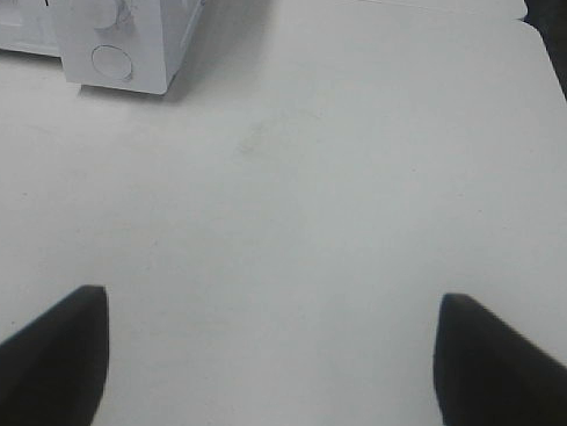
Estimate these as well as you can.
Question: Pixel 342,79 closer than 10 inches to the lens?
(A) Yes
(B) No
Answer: (B) No

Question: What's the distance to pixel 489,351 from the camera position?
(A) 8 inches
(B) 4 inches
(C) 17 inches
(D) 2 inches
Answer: (B) 4 inches

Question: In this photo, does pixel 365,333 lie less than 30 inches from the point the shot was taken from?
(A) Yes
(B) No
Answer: (A) Yes

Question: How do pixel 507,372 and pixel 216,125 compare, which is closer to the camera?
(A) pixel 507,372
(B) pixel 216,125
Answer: (A) pixel 507,372

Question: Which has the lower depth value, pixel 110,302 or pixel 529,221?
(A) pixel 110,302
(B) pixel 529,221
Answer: (A) pixel 110,302

